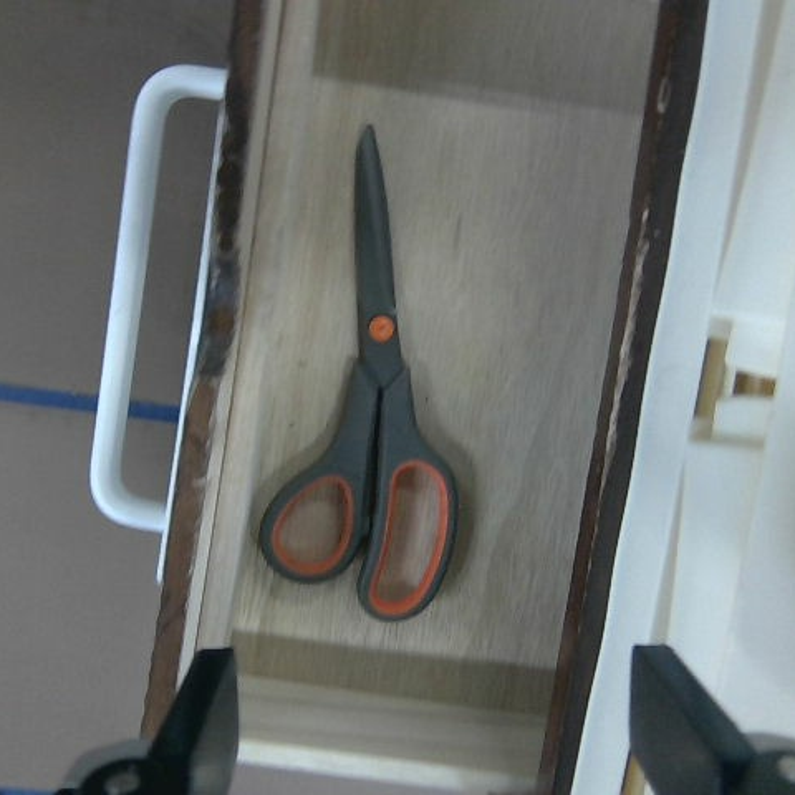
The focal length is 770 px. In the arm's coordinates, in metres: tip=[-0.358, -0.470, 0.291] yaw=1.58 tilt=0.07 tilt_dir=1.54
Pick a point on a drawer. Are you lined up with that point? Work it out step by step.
Drawer: pixel (504, 108)
Spot straight below the gripper: (381, 519)
Offset right in the image ≈ 0.048 m
Offset up in the image ≈ 0.153 m
Image right, in the arm's axes = (cos(yaw), sin(yaw)) = (cos(1.58), sin(1.58)) = (-0.009, 1.000)
Image up, in the arm's axes = (-sin(yaw), cos(yaw)) = (-1.000, -0.009)
Move = offset right × image right + offset up × image up = 0.048 × (-0.009, 1.000) + 0.153 × (-1.000, -0.009) = (-0.153, 0.047) m
Goal = tip + move = (-0.358, -0.470) + (-0.153, 0.047) = (-0.511, -0.423) m
Length of the move = √((-0.153)² + 0.047²) = 0.160 m
Lined up (within 0.02 m)? 0.160 ≥ 0.02, so no
